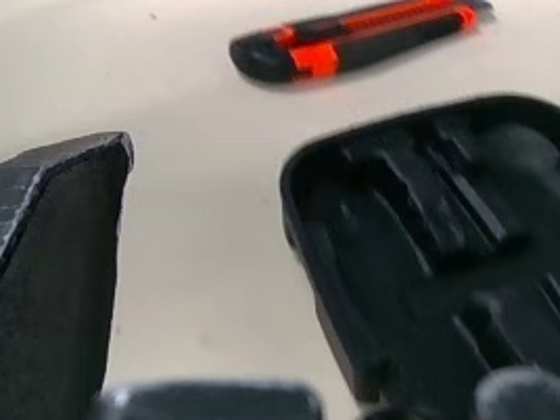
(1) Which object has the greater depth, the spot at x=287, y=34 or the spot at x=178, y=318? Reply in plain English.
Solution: The spot at x=287, y=34, by depth.
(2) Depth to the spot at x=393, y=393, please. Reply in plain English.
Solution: It's about 26.2 cm away.
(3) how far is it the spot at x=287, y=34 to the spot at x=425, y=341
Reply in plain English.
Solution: Around 19.3 cm, point to point.
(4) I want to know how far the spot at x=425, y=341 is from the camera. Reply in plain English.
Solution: The depth is 27.5 cm.
